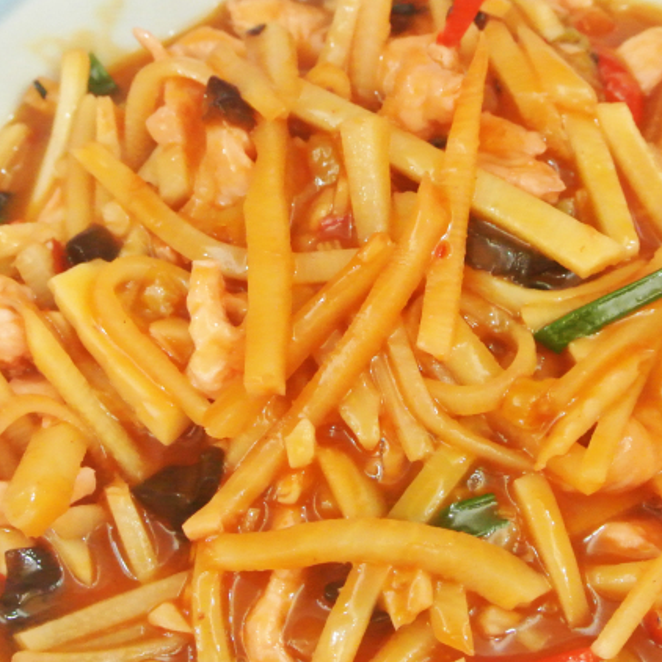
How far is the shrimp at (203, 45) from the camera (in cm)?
47.4
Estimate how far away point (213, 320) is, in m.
0.43
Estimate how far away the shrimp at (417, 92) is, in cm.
46.2
